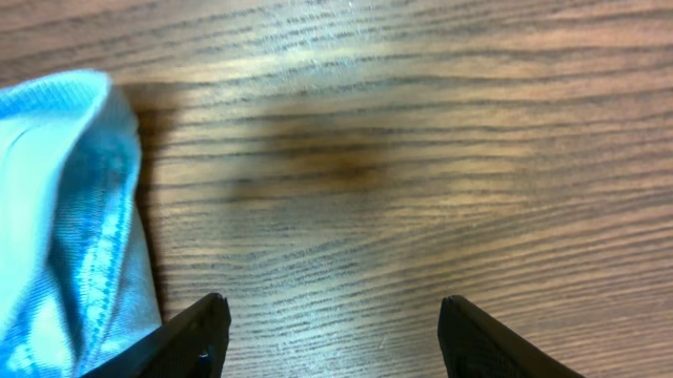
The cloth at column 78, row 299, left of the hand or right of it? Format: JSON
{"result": "left"}
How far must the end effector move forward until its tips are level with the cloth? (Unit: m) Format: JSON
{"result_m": 0.017}
